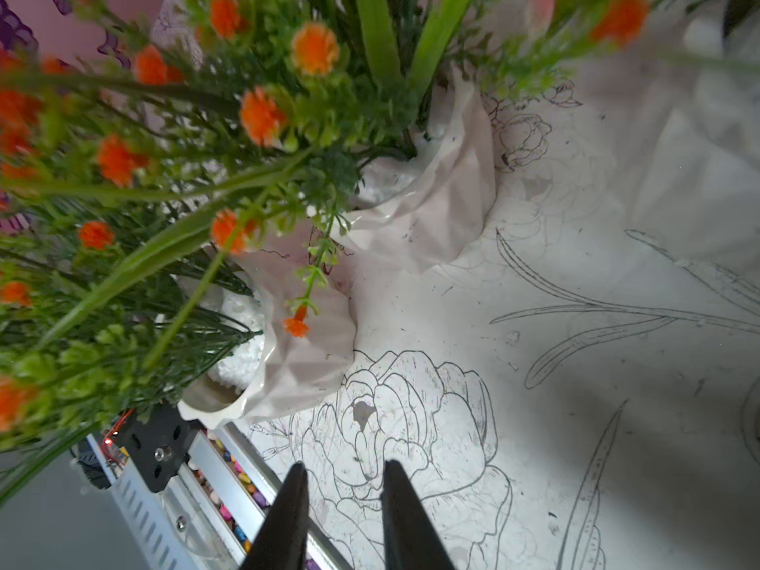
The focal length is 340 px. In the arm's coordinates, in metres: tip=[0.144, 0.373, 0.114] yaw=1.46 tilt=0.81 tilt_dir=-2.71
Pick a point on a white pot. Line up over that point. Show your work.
White pot: at (303, 366)
Spot straight below the gripper: (437, 426)
Gap right in the image ≈ -0.051 m
Gap up in the image ≈ 0.030 m
Image right, in the arm's axes = (cos(yaw), sin(yaw)) = (cos(1.46), sin(1.46)) = (0.111, 0.994)
Image up, in the arm's axes = (-sin(yaw), cos(yaw)) = (-0.994, 0.111)
Move = gap right · image right + gap up · image up = -0.051 · (0.111, 0.994) + 0.030 · (-0.994, 0.111) = (-0.035, -0.047) m
Goal = tip + move = (0.144, 0.373) + (-0.035, -0.047) = (0.109, 0.326) m
Length of the move = √((-0.035)² + (-0.047)²) = 0.059 m
Lined up before moving (within 0.02 m)? 0.059 ≥ 0.02, so no
